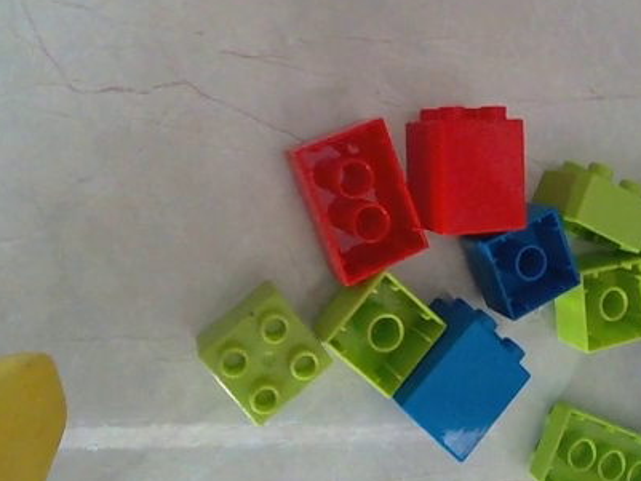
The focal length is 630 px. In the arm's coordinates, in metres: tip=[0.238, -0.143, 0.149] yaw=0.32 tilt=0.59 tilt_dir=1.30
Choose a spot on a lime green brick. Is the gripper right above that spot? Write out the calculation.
Lime green brick: at (262, 353)
Where the gripper would land: (239, 258)
Error right in the picture ≈ 0.004 m
Error up in the picture ≈ -0.028 m
Picture right, in the arm's axes = (cos(yaw), sin(yaw)) = (cos(0.32), sin(0.32)) = (0.949, 0.315)
Picture up, in the arm's axes = (-sin(yaw), cos(yaw)) = (-0.315, 0.949)
Move = error right * picture right + error up * picture up = 0.004 * (0.949, 0.315) + (-0.028) * (-0.315, 0.949) = (0.013, -0.025) m
Target = tip + move = (0.238, -0.143) + (0.013, -0.025) = (0.251, -0.168) m
Distance to move = sqrt(0.013^2 + (-0.025)^2) = 0.028 m
Lined up (within 0.02 m)? 0.028 >= 0.02, so no
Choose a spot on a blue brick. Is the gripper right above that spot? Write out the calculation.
Blue brick: at (523, 269)
Where the gripper would land: (239, 258)
Error right in the picture ≈ 0.102 m
Error up in the picture ≈ -0.007 m
Picture right, in the arm's axes = (cos(yaw), sin(yaw)) = (cos(0.32), sin(0.32)) = (0.949, 0.315)
Picture up, in the arm's axes = (-sin(yaw), cos(yaw)) = (-0.315, 0.949)
Move = error right * picture right + error up * picture up = 0.102 * (0.949, 0.315) + (-0.007) * (-0.315, 0.949) = (0.099, 0.025) m
Target = tip + move = (0.238, -0.143) + (0.099, 0.025) = (0.337, -0.118) m
Distance to move = sqrt(0.099^2 + 0.025^2) = 0.102 m
Lined up (within 0.02 m)? 0.102 >= 0.02, so no
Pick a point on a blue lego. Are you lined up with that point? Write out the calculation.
Blue lego: at (469, 377)
Where the gripper would land: (239, 258)
Error right in the picture ≈ 0.071 m
Error up in the picture ≈ -0.039 m
Picture right, in the arm's axes = (cos(yaw), sin(yaw)) = (cos(0.32), sin(0.32)) = (0.949, 0.315)
Picture up, in the arm's axes = (-sin(yaw), cos(yaw)) = (-0.315, 0.949)
Move = error right * picture right + error up * picture up = 0.071 * (0.949, 0.315) + (-0.039) * (-0.315, 0.949) = (0.080, -0.015) m
Target = tip + move = (0.238, -0.143) + (0.080, -0.015) = (0.318, -0.158) m
Distance to move = sqrt(0.080^2 + (-0.015)^2) = 0.081 m
Lined up (within 0.02 m)? 0.081 >= 0.02, so no
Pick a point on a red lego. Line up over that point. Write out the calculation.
Red lego: at (349, 173)
Where the gripper would land: (239, 258)
Error right in the picture ≈ 0.033 m
Error up in the picture ≈ 0.029 m
Picture right, in the arm's axes = (cos(yaw), sin(yaw)) = (cos(0.32), sin(0.32)) = (0.949, 0.315)
Picture up, in the arm's axes = (-sin(yaw), cos(yaw)) = (-0.315, 0.949)
Move = error right * picture right + error up * picture up = 0.033 * (0.949, 0.315) + 0.029 * (-0.315, 0.949) = (0.022, 0.038) m
Target = tip + move = (0.238, -0.143) + (0.022, 0.038) = (0.260, -0.105) m
Distance to move = sqrt(0.022^2 + 0.038^2) = 0.044 m
Already lined up (within 0.02 m)? 0.044 >= 0.02, so no
